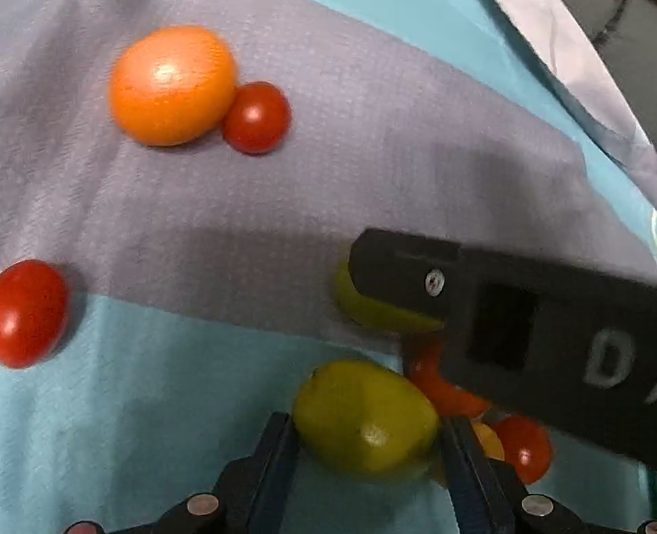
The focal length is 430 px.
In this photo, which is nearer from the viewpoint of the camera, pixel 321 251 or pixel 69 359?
pixel 69 359

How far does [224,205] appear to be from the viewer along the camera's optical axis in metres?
0.148

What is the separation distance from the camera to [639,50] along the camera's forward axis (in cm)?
38.4

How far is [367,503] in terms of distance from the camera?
0.118m

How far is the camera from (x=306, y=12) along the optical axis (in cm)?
18.1

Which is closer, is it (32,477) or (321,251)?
(32,477)

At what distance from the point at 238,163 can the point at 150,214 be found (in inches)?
1.61

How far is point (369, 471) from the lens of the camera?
98 mm

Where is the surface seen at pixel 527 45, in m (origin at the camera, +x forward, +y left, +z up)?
(0.345, -0.186, 0.225)

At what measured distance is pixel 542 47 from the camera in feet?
1.128

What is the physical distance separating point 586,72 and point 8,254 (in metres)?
0.484

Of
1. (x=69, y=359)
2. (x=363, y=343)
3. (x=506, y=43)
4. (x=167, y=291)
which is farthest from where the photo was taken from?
(x=506, y=43)

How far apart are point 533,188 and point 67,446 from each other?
243 millimetres

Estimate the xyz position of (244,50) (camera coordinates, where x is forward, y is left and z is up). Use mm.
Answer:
(172, 39, 98)

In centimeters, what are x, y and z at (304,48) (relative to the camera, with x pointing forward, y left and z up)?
(18.2, 1.3, 10.3)

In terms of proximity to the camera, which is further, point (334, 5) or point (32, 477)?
point (334, 5)

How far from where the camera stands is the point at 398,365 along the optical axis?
151 mm

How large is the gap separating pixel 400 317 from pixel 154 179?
9.7 centimetres

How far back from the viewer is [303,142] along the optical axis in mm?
178

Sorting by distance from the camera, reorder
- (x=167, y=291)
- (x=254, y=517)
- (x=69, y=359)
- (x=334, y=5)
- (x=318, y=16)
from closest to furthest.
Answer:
(x=254, y=517), (x=69, y=359), (x=167, y=291), (x=318, y=16), (x=334, y=5)

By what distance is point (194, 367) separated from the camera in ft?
0.391

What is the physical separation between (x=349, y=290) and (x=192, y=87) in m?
0.084

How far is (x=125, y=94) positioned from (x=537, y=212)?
20.3cm
